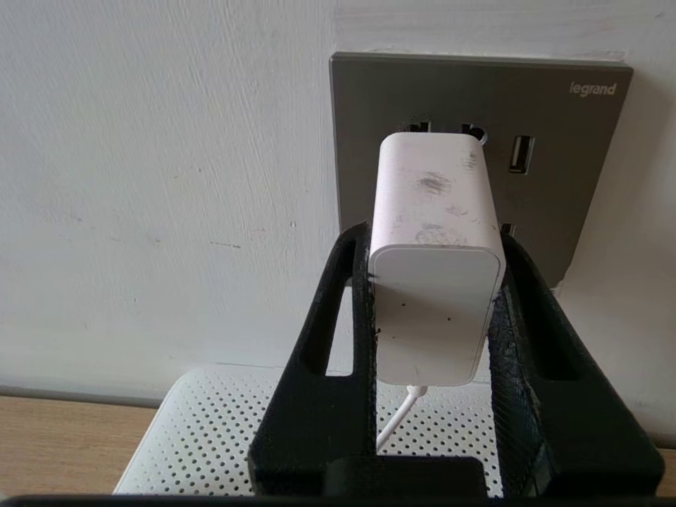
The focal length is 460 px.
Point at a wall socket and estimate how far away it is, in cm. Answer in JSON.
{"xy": [569, 183], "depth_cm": 15.2}
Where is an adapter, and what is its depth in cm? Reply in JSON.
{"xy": [438, 261], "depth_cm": 10.1}
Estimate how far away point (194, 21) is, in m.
0.142
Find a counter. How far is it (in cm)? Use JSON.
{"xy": [27, 443], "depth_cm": 25.5}
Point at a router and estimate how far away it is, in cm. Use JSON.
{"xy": [210, 430], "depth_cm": 22.0}
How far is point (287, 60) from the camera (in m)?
0.146
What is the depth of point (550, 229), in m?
0.165
